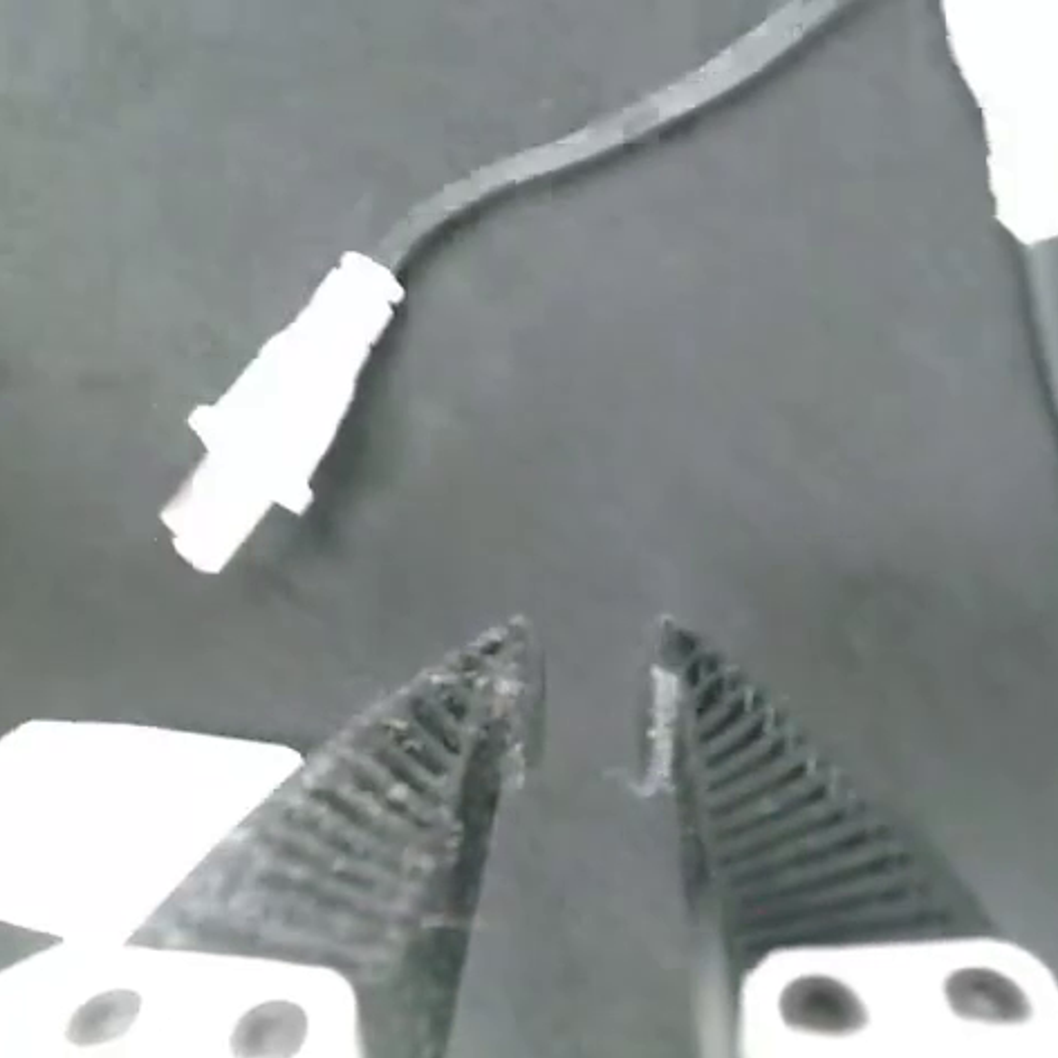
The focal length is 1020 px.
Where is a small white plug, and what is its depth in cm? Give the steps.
Position in the image: (267, 431)
Edges: (200, 570), (336, 267)
Size in pixels = √((336 - 200)² + (570 - 267)²) = 332 px
Actual size ≈ 5.4 cm
Depth = focal length · actual size / size in pixels = 1020 · 5.4 / 332 = 16.6 cm
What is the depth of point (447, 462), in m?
0.172
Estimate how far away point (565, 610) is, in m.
0.177
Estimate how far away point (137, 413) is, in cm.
16.9
